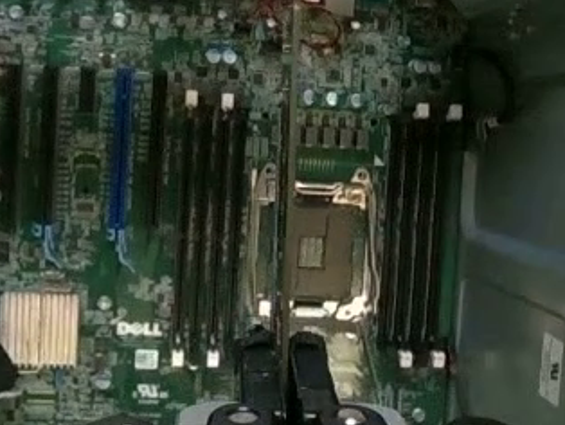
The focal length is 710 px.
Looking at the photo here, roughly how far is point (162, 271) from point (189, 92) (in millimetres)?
106

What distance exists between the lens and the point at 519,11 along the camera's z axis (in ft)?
1.164

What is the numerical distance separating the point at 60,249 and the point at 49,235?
16 mm

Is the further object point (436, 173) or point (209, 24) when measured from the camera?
point (436, 173)

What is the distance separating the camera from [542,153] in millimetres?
356

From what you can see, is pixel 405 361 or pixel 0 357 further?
pixel 405 361

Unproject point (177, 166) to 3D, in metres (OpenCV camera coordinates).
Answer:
(-0.062, -0.027, 0.410)

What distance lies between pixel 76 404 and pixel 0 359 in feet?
0.230

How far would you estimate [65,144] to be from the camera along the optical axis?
398mm

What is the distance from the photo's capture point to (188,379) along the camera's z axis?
42.6 cm

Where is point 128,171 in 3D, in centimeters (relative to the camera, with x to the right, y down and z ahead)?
(-8.9, -2.3, 40.3)

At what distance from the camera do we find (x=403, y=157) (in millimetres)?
433

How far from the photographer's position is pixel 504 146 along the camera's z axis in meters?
0.398

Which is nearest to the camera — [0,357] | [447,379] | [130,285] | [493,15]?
[0,357]

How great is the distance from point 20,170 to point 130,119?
6.8cm

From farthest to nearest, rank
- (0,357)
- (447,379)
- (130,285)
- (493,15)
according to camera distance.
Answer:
(447,379), (130,285), (493,15), (0,357)

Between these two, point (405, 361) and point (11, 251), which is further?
point (405, 361)

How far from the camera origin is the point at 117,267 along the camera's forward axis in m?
0.411

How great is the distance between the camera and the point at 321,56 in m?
0.419

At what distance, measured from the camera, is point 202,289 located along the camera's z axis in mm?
418

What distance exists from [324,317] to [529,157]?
150mm

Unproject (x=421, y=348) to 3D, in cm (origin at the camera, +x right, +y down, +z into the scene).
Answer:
(8.3, 8.1, 43.9)

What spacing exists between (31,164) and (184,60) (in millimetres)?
107
